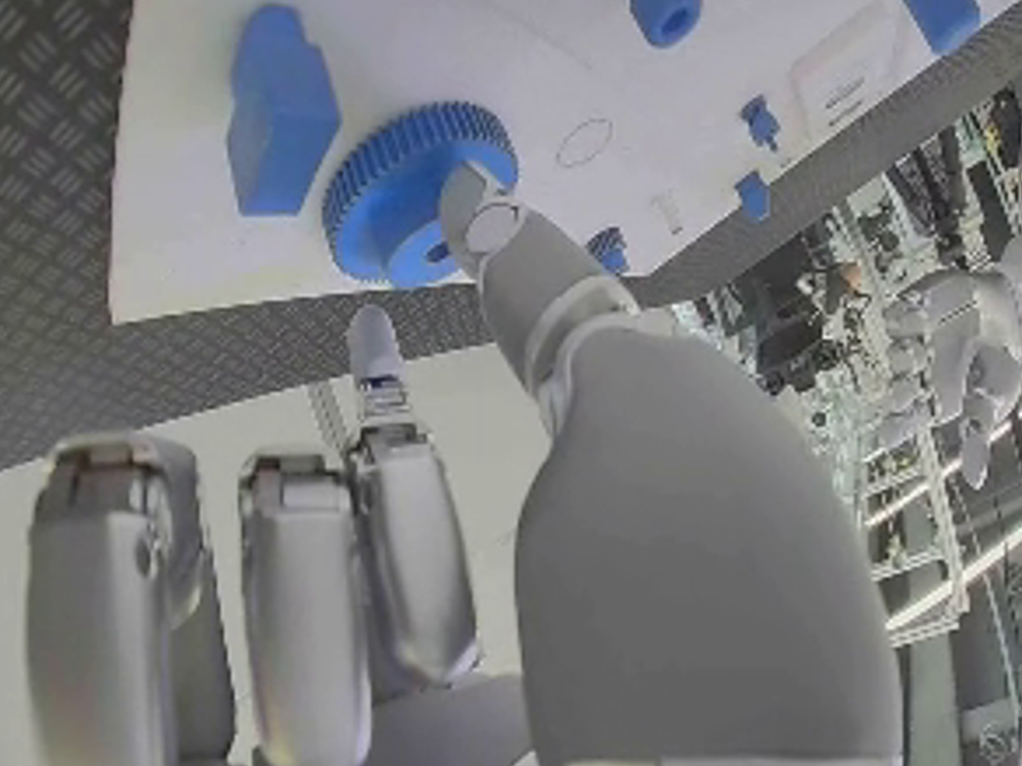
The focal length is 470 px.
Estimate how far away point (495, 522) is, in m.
1.251
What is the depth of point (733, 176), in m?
0.276
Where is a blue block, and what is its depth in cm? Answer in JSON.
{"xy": [285, 117], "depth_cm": 6.4}
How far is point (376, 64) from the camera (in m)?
0.094
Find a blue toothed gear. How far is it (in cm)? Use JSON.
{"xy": [386, 197], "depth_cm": 12.1}
